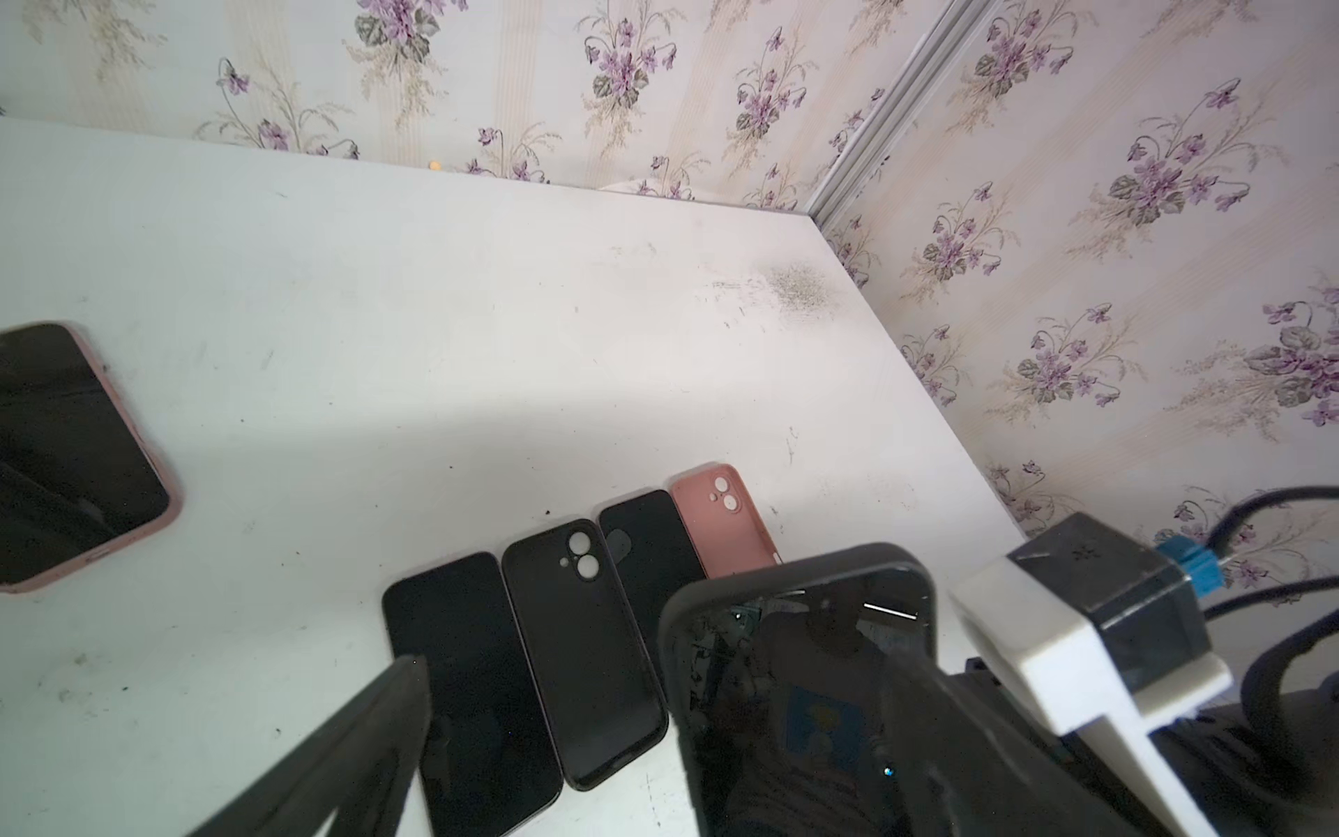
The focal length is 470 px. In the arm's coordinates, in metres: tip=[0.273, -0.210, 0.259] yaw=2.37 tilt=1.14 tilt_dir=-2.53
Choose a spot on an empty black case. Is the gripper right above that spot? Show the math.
Empty black case: at (579, 653)
Spot straight below the gripper: (507, 748)
Offset right in the picture: about 0.039 m
Offset up in the picture: about 0.052 m
Picture right, in the arm's axes = (cos(yaw), sin(yaw)) = (cos(2.37), sin(2.37)) = (-0.717, 0.697)
Picture up, in the arm's axes = (-sin(yaw), cos(yaw)) = (-0.697, -0.717)
Move = offset right * picture right + offset up * picture up = 0.039 * (-0.717, 0.697) + 0.052 * (-0.697, -0.717) = (-0.064, -0.010) m
Goal = tip + move = (0.273, -0.210) + (-0.064, -0.010) = (0.209, -0.220) m
Distance to move = sqrt((-0.064)^2 + (-0.010)^2) = 0.065 m
Lined up (within 0.02 m)? 0.065 >= 0.02, so no
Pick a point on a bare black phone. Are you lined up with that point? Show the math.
Bare black phone: at (471, 689)
Spot straight below the gripper: (507, 748)
Offset right in the picture: about -0.027 m
Offset up in the picture: about 0.028 m
Picture right, in the arm's axes = (cos(yaw), sin(yaw)) = (cos(2.37), sin(2.37)) = (-0.717, 0.697)
Picture up, in the arm's axes = (-sin(yaw), cos(yaw)) = (-0.697, -0.717)
Move = offset right * picture right + offset up * picture up = -0.027 * (-0.717, 0.697) + 0.028 * (-0.697, -0.717) = (0.000, -0.039) m
Goal = tip + move = (0.273, -0.210) + (0.000, -0.039) = (0.273, -0.249) m
Distance to move = sqrt(0.000^2 + (-0.039)^2) = 0.039 m
Lined up (within 0.02 m)? 0.039 >= 0.02, so no
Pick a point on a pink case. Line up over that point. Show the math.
Pink case: at (724, 522)
Spot straight below the gripper: (507, 748)
Offset right in the picture: about 0.160 m
Offset up in the picture: about 0.163 m
Picture right, in the arm's axes = (cos(yaw), sin(yaw)) = (cos(2.37), sin(2.37)) = (-0.717, 0.697)
Picture up, in the arm's axes = (-sin(yaw), cos(yaw)) = (-0.697, -0.717)
Move = offset right * picture right + offset up * picture up = 0.160 * (-0.717, 0.697) + 0.163 * (-0.697, -0.717) = (-0.228, -0.005) m
Goal = tip + move = (0.273, -0.210) + (-0.228, -0.005) = (0.045, -0.215) m
Distance to move = sqrt((-0.228)^2 + (-0.005)^2) = 0.228 m
Lined up before the move (within 0.02 m)? 0.228 >= 0.02, so no
